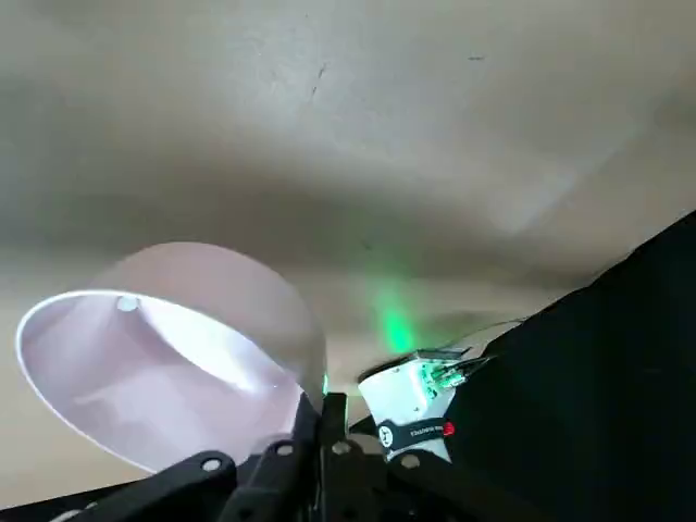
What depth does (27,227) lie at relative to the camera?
287 millimetres

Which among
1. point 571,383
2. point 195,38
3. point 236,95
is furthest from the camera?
point 571,383

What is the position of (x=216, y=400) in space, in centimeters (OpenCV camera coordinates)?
(-6.7, 7.0, 21.2)

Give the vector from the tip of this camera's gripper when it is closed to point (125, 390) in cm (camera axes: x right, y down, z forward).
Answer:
(-9.3, 0.3, 3.4)

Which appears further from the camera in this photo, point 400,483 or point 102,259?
point 102,259

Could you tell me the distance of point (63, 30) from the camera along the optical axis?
0.20 metres

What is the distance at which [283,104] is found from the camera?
0.858ft

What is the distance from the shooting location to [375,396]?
79.3cm

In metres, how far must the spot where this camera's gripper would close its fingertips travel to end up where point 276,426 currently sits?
0.06

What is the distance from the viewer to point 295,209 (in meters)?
0.35

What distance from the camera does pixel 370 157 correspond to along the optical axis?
320 millimetres

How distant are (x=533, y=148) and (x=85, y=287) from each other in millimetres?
354

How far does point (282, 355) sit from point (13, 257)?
0.29 m

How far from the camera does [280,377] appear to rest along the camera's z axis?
0.21 metres

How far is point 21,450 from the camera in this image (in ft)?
2.09

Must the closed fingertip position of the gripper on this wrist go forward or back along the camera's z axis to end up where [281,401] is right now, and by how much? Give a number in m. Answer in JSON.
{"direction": "forward", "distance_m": 0.052}

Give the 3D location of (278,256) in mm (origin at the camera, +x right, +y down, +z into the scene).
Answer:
(-66, -6, 396)

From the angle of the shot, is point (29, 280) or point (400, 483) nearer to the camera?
point (400, 483)

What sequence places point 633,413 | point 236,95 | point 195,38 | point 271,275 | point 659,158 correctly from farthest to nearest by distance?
point 633,413, point 659,158, point 236,95, point 195,38, point 271,275

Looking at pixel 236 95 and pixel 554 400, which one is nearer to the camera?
pixel 236 95

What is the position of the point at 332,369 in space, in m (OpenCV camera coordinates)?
(-0.029, 0.182, 0.721)

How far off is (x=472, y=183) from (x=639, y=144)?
173 millimetres

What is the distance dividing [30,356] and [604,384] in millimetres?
738

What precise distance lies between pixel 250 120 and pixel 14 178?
0.482 feet

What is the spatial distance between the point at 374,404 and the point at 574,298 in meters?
0.40

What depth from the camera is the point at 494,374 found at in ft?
2.71

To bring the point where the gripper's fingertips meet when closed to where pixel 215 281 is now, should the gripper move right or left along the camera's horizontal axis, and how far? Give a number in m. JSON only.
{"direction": "left", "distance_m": 0.035}
